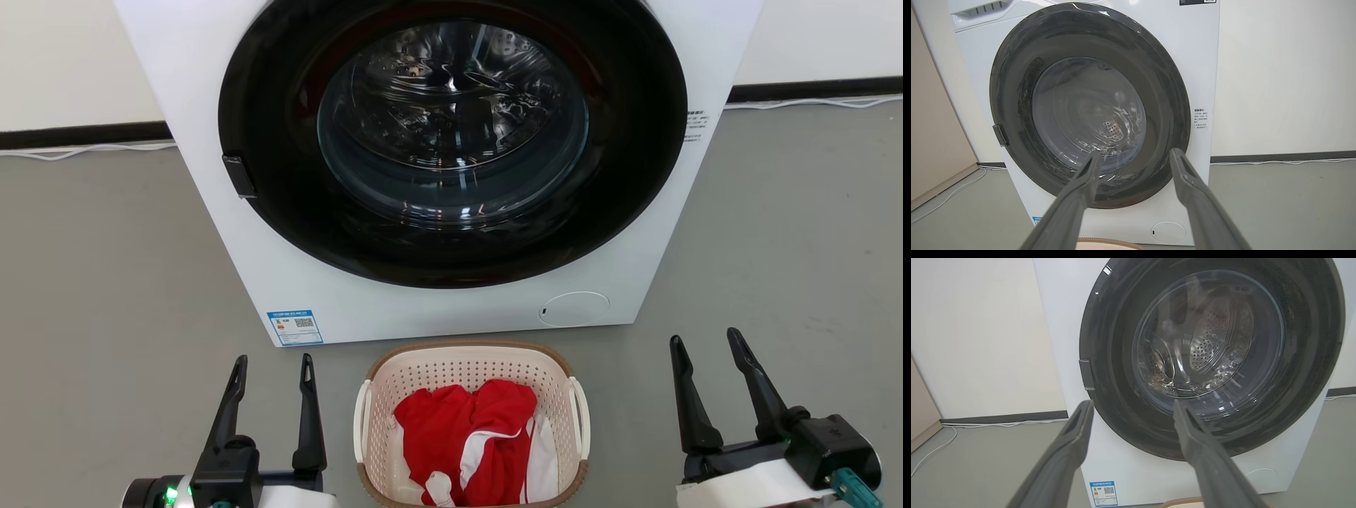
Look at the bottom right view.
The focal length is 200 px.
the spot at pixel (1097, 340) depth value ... 0.358 m
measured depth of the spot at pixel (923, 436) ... 1.097 m
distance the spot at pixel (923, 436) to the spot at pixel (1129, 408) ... 1.369 m
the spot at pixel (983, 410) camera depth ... 1.246 m
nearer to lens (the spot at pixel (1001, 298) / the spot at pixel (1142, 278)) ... the spot at pixel (1142, 278)
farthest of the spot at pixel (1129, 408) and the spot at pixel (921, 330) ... the spot at pixel (921, 330)
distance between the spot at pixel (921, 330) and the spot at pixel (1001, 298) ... 0.503 m
